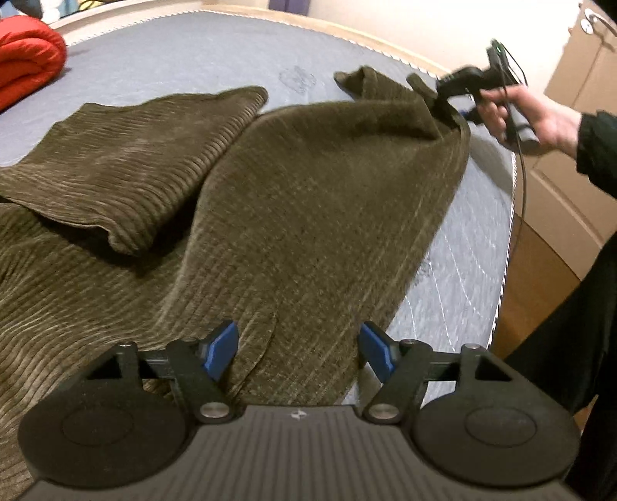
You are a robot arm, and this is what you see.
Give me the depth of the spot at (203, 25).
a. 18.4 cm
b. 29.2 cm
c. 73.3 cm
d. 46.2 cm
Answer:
c
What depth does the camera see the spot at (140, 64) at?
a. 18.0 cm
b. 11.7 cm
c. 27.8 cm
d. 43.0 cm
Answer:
d
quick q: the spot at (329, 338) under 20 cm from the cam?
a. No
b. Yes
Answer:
b
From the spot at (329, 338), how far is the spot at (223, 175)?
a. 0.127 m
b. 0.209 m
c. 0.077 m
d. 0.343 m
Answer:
a
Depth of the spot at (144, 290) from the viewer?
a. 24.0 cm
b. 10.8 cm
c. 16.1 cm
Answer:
c
